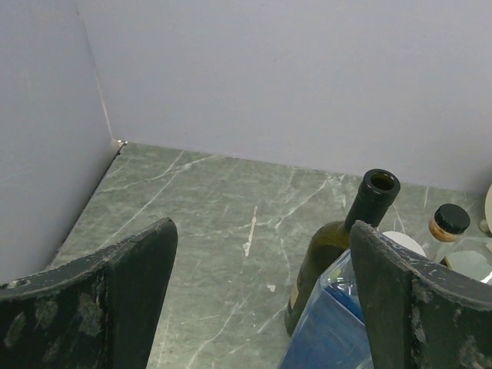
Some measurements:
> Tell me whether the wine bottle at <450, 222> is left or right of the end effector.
right
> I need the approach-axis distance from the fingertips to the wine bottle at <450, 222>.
roughly 7.9 cm
